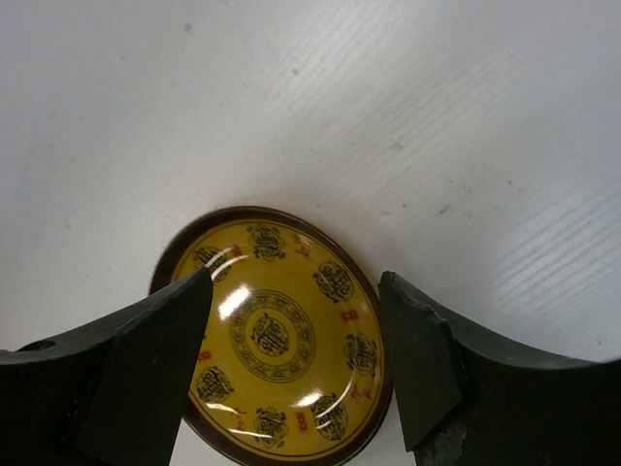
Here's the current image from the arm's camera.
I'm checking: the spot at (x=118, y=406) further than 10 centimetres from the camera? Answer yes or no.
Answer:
no
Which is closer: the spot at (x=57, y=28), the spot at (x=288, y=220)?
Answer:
the spot at (x=288, y=220)
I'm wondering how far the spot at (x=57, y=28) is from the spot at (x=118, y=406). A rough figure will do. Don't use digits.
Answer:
twenty-eight centimetres
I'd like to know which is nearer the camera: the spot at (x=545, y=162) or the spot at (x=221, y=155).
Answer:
the spot at (x=545, y=162)
